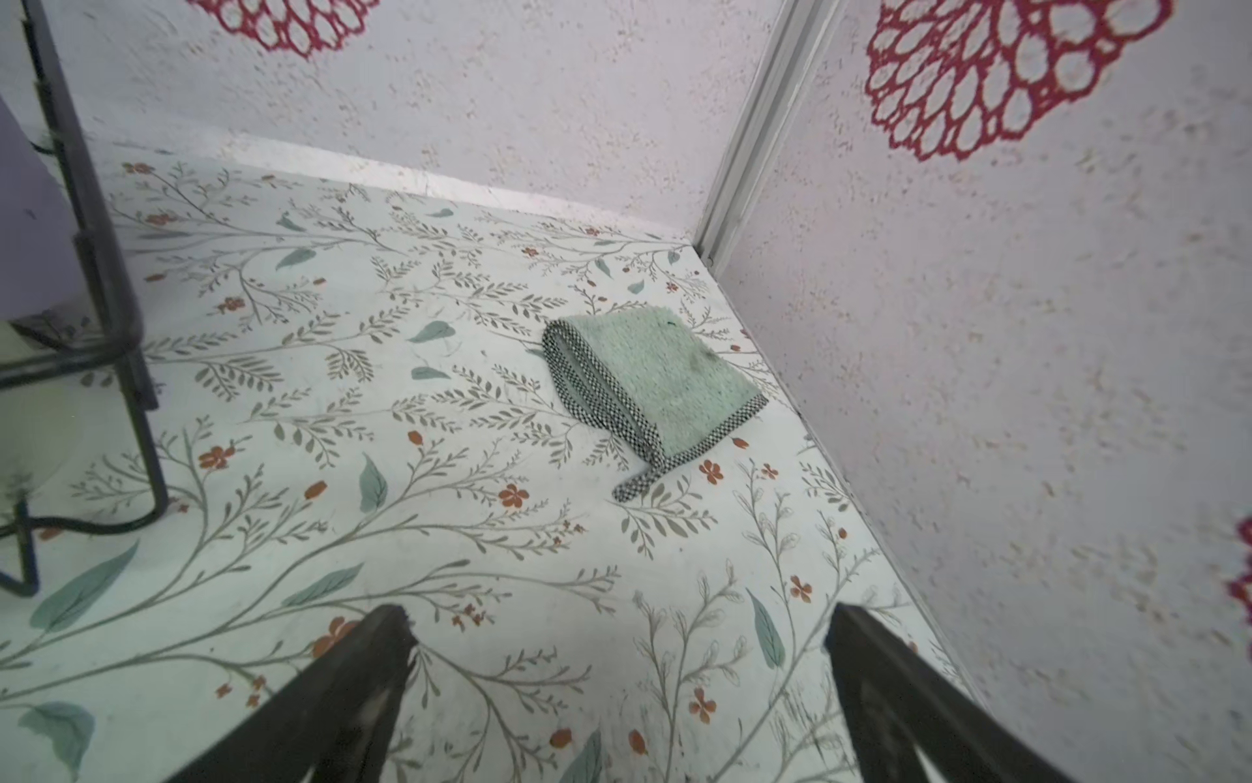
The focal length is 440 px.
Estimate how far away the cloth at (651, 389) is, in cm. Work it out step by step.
Physical span ≈ 13.0 cm
Edge pixels: (601, 314), (697, 458)
Apparent span = √((697 - 601)² + (458 - 314)²) = 173 px
Distance = focal length × physical span / apparent span = 440 × 13.0 / 173 = 33.1 cm
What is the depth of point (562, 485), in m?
0.249
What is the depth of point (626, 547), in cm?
23.4
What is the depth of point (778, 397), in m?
0.363
